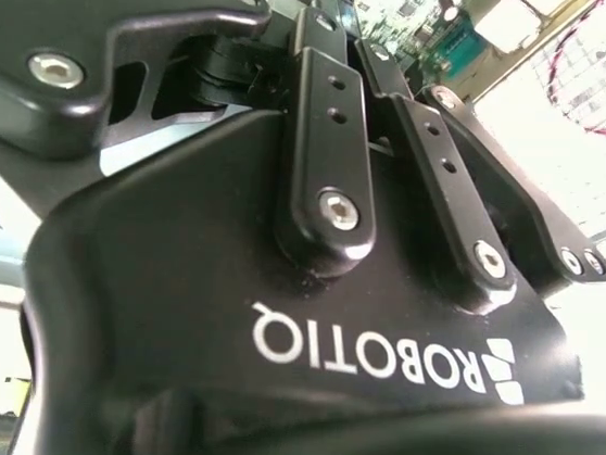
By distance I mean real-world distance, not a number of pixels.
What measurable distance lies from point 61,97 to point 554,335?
0.389ft

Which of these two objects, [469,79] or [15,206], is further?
[469,79]

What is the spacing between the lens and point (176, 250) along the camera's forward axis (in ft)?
0.233

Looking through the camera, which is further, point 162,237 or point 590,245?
point 590,245

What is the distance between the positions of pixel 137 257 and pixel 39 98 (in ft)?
0.119

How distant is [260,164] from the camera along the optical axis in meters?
0.093

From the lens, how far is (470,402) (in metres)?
0.078

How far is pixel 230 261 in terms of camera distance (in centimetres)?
7.4

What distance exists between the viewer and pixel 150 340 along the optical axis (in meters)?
0.060

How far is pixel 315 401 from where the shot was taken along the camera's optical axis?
0.215 feet

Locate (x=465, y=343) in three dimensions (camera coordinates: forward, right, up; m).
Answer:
(0.087, 0.033, -0.024)

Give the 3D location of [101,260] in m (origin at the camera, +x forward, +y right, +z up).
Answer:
(0.064, -0.030, -0.005)

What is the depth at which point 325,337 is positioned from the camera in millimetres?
73

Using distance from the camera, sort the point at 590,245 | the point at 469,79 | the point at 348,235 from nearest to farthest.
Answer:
the point at 348,235, the point at 590,245, the point at 469,79

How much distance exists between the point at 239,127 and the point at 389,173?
0.042m

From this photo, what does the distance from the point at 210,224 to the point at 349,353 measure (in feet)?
0.109

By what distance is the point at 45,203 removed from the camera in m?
0.081

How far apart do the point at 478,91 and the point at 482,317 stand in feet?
0.480

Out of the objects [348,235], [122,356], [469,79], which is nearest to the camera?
[122,356]

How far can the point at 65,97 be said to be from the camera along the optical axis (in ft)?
0.260

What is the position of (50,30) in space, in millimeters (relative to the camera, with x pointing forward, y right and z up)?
(86, -51, 40)

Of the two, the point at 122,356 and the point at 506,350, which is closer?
the point at 122,356

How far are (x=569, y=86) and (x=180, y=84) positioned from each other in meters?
0.145
